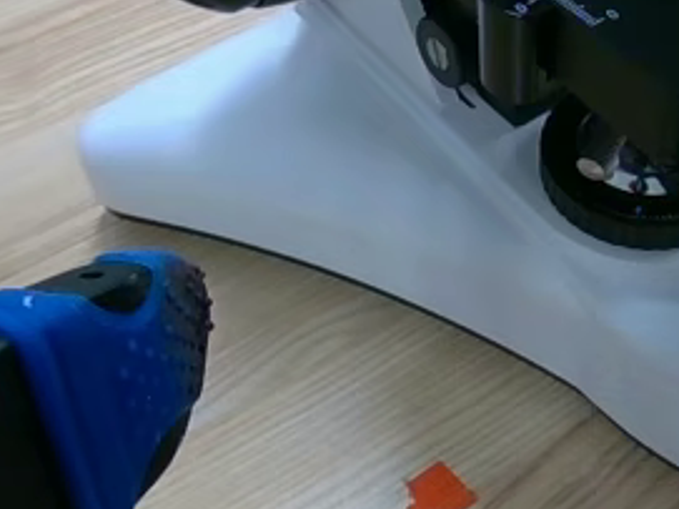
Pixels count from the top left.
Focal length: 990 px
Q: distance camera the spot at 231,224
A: 371 millimeters
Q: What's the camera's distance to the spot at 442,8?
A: 291 millimeters
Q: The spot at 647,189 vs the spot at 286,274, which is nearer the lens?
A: the spot at 647,189
